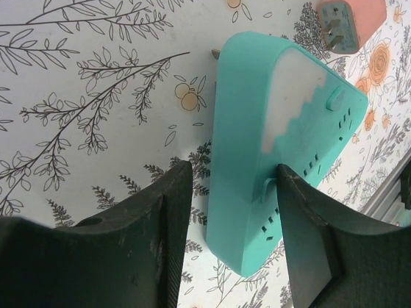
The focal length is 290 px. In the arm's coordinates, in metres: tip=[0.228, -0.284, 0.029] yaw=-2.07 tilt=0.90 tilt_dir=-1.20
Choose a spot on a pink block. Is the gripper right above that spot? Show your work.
Pink block: pixel (352, 8)
Where the gripper would land: (232, 168)
Error right in the image ≈ 0.096 m
Error up in the image ≈ 0.088 m
Image right, in the arm's axes = (cos(yaw), sin(yaw)) = (cos(-2.07), sin(-2.07)) = (-0.479, -0.878)
Image up, in the arm's axes = (-sin(yaw), cos(yaw)) = (0.878, -0.479)
Move = error right * image right + error up * image up = 0.096 * (-0.479, -0.878) + 0.088 * (0.878, -0.479) = (0.031, -0.126) m
Goal = tip + move = (0.228, -0.284) + (0.031, -0.126) = (0.259, -0.410) m
Distance to move = sqrt(0.031^2 + (-0.126)^2) = 0.130 m
Lined up (within 0.02 m)? 0.130 >= 0.02, so no
